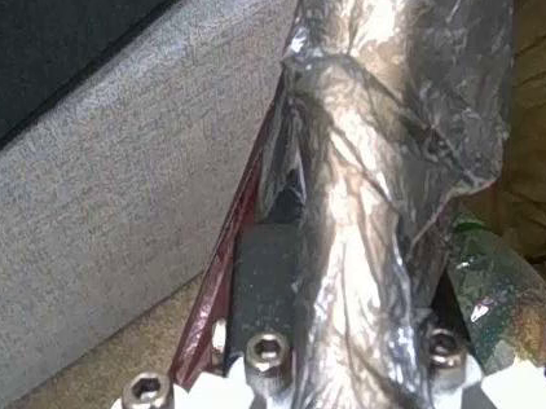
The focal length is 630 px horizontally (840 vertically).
Q1. Camera-to-pixel (x=120, y=35) range?
A. 0.171m
B. 0.350m
A1. B

Q2. Pixel (x=108, y=388) nearer to the lens than pixel (x=159, y=71)?
A. No
B. Yes
A2. A

Q3. closest to cam between pixel (x=197, y=35) and pixel (x=168, y=223)?
A. pixel (x=168, y=223)
B. pixel (x=197, y=35)
A3. B

Q4. Could you estimate how far pixel (x=62, y=206) is from the camera?
A. 0.378m
B. 0.742m
A4. A

Q5. What distance separates pixel (x=259, y=35) from the camera?
A. 0.232m
B. 0.397m
A5. B

Q6. What is the Euclidean distance between pixel (x=168, y=223) and pixel (x=259, y=35)?
A. 0.063m
B. 0.441m
C. 0.230m
D. 0.120m
A6. D

Q7. How far would I have to move to get from pixel (x=197, y=35) to pixel (x=159, y=71) in a straight line?
A. 0.028m
B. 0.045m
A7. A

